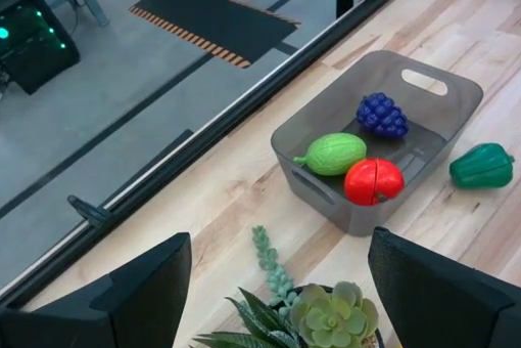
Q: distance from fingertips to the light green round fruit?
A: 283 mm
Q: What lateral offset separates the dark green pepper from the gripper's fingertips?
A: 226 mm right
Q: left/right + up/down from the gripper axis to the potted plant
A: 37 mm right and 128 mm down
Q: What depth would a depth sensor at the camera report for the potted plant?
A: 246 mm
